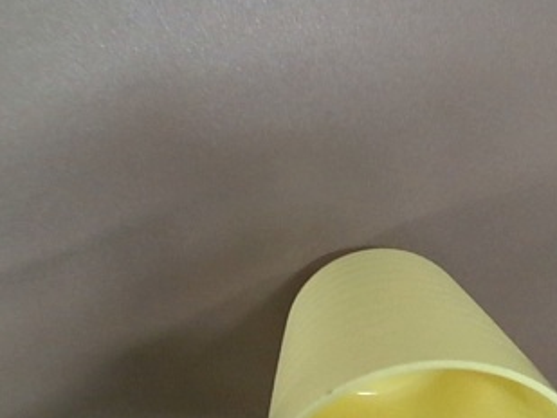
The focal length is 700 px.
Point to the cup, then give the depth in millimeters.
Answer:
(422, 404), 223 millimeters

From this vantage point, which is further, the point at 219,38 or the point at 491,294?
the point at 491,294

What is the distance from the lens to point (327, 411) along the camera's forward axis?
22.9cm

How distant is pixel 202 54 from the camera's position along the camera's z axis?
0.215m

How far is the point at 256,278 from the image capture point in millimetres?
231

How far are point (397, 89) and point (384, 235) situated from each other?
1.89 inches

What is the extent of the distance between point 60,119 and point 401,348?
129 mm

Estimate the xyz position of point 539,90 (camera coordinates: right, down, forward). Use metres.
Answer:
(0.086, -0.039, 0.226)

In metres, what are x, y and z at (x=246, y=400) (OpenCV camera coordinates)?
(-0.011, 0.066, 0.240)

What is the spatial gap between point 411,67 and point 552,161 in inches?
2.30

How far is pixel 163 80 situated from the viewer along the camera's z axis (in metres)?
0.216

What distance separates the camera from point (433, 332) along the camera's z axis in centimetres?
15.4

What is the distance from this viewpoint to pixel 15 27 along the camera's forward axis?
209 millimetres

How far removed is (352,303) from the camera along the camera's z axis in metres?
0.182

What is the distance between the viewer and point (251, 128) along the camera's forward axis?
8.69 inches
